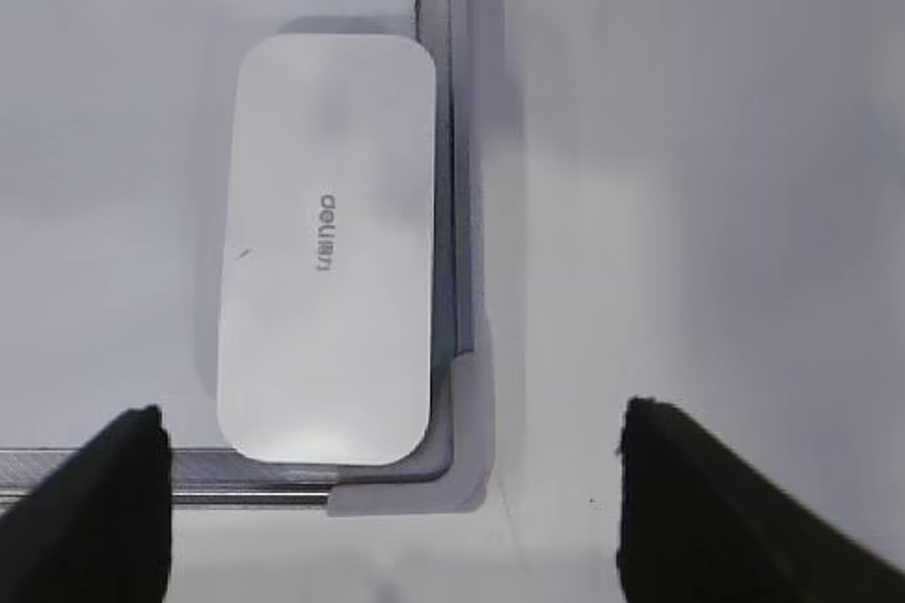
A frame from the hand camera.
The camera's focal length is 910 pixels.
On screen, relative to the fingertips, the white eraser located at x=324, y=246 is higher.
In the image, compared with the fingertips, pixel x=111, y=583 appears lower.
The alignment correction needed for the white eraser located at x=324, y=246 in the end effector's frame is 0.016m to the left and 0.028m down.
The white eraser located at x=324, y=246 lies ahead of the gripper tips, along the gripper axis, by 0.140m.
